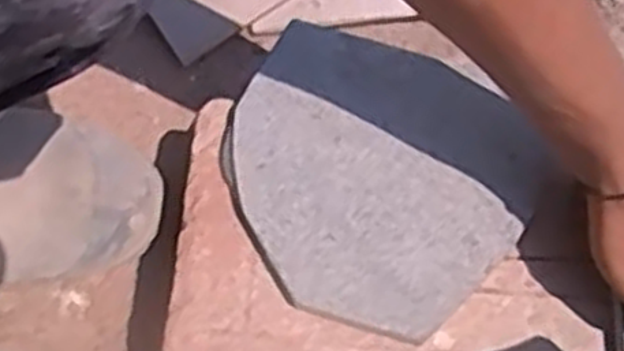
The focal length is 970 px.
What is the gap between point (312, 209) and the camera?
49.6cm

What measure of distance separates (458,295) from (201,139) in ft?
0.521

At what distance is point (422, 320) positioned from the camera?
18.93 inches

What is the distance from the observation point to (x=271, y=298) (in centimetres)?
49.4

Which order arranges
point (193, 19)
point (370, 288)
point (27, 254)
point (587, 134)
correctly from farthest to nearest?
point (193, 19) > point (27, 254) > point (370, 288) > point (587, 134)

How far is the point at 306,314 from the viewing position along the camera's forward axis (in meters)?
0.491

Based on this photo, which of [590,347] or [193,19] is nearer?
[590,347]

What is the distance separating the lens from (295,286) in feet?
1.583

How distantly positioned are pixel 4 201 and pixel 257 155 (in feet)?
0.516

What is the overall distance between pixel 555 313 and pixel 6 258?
0.301 m

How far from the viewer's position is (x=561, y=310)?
19.75 inches

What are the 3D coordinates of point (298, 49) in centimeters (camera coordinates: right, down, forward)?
(-0.7, -6.9, 53.1)

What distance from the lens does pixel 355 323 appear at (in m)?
0.488

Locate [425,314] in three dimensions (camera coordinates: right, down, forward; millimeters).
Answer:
(55, 67, 482)

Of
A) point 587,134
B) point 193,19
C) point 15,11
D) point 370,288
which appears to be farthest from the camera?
point 193,19

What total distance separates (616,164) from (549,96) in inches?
1.75

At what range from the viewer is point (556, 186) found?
0.513 meters

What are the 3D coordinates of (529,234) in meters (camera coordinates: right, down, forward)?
(0.111, 0.030, 0.508)

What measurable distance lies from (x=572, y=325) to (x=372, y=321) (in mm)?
102

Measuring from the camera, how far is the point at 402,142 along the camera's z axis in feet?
1.680

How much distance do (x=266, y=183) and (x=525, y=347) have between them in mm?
151

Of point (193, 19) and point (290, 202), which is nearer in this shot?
point (290, 202)
